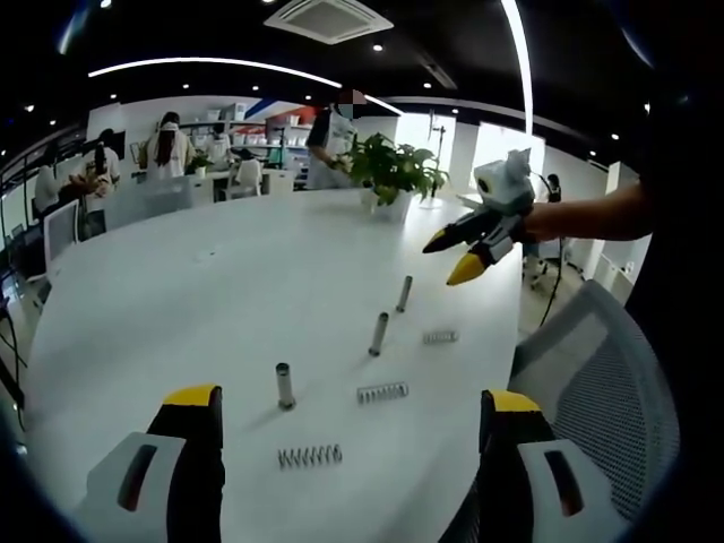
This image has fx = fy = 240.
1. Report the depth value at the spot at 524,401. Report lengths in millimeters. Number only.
78
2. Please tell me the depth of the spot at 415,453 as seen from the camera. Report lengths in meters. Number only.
0.17
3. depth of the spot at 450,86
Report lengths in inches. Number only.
129
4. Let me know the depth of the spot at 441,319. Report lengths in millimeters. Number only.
362
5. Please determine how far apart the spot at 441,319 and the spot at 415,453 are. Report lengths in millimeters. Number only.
229
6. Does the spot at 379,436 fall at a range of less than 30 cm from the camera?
yep
